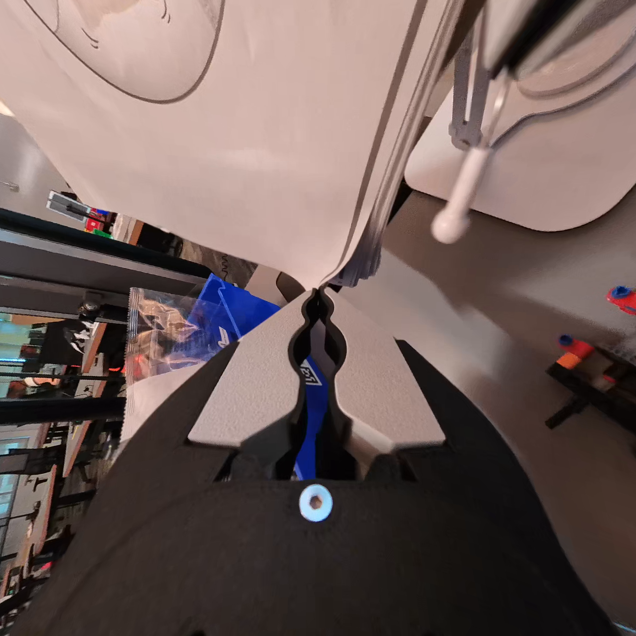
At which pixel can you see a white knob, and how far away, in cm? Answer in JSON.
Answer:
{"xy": [450, 220], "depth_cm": 8.9}

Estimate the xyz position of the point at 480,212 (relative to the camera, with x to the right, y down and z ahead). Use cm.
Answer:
(13.1, -8.5, 21.6)

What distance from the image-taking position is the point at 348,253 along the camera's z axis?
115 mm

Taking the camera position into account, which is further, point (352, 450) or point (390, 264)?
point (390, 264)

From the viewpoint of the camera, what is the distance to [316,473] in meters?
0.17

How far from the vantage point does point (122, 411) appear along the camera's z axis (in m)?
0.65

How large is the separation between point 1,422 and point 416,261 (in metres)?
0.79

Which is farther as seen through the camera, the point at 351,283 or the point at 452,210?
the point at 351,283

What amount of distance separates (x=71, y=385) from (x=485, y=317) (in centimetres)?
548.2

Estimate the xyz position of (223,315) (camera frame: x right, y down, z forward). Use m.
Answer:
(-0.100, -0.003, 0.282)

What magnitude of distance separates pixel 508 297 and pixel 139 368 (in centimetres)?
27.7

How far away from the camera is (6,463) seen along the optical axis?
3475mm

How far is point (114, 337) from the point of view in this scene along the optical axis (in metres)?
1.70

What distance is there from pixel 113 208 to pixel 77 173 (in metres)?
0.02

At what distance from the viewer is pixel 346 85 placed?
0.07 meters

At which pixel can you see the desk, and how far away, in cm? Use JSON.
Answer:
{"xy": [482, 292], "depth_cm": 20.4}

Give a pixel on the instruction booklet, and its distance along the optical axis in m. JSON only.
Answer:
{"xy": [220, 144], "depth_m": 0.099}

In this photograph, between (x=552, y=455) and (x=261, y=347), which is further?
(x=552, y=455)

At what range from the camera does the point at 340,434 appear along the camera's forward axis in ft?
0.24

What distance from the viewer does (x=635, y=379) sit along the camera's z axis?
132 millimetres
